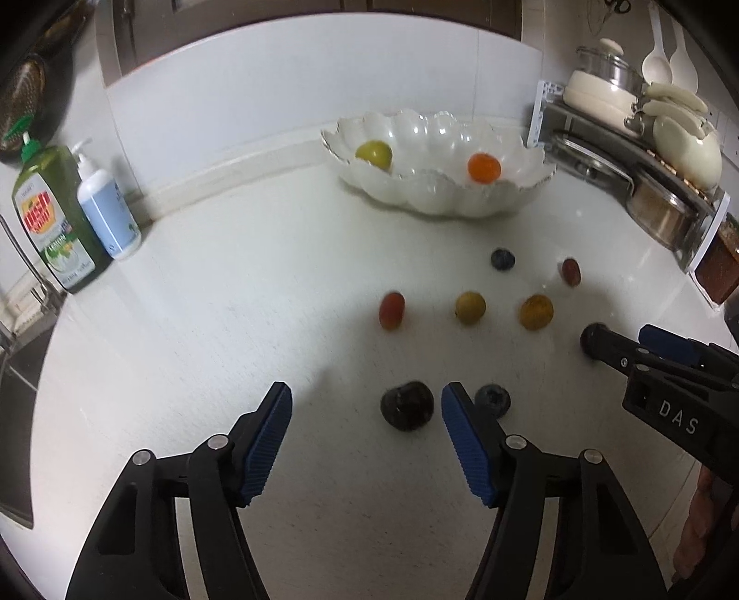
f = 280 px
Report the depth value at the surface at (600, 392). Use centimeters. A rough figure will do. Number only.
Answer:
15
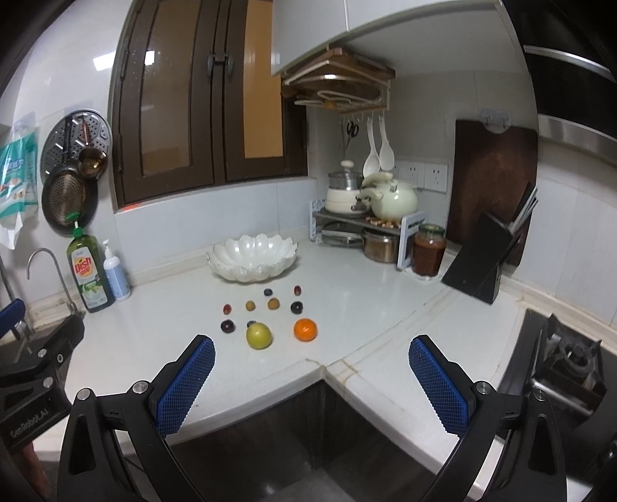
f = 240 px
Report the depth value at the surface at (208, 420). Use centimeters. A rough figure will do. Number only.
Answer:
27
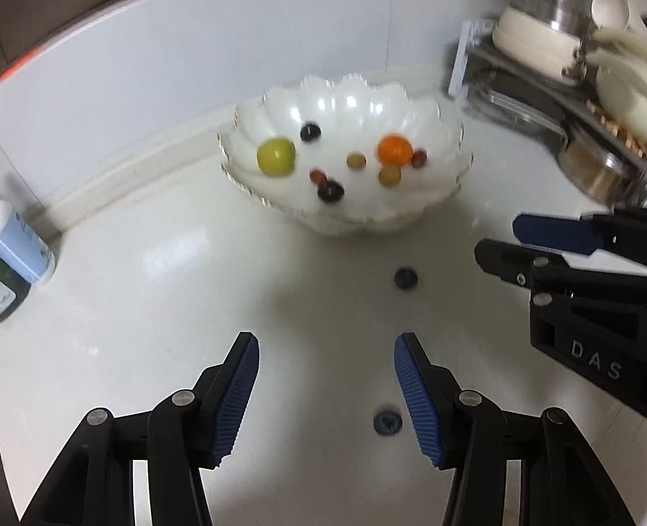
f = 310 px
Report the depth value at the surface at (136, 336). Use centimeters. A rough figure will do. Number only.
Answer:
27
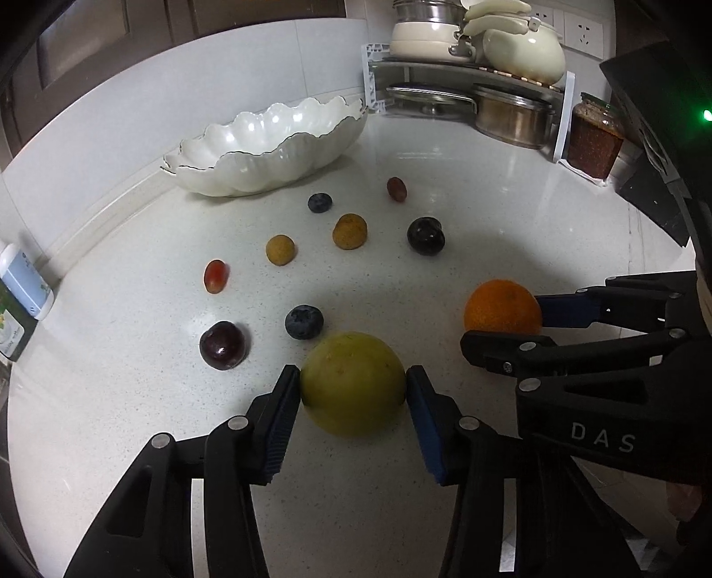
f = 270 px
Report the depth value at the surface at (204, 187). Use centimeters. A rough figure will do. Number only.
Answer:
25
